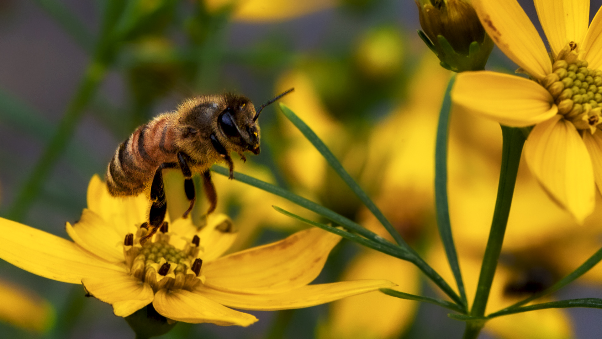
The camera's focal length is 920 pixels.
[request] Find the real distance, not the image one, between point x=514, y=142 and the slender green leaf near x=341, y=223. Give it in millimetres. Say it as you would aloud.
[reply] Twelve millimetres.
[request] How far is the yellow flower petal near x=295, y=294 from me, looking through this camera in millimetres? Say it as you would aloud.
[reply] Sixty-three millimetres.
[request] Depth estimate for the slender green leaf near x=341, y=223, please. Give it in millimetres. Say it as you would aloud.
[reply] Sixty millimetres.
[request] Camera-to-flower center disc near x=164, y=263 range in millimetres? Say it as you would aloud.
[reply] Sixty-seven millimetres.
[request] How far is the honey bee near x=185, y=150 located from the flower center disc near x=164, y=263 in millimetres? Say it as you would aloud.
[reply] Ten millimetres.
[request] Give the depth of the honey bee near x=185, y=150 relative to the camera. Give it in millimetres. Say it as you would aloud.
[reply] Seventy-three millimetres.
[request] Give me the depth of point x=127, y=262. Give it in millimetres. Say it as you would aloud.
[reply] Sixty-eight millimetres.
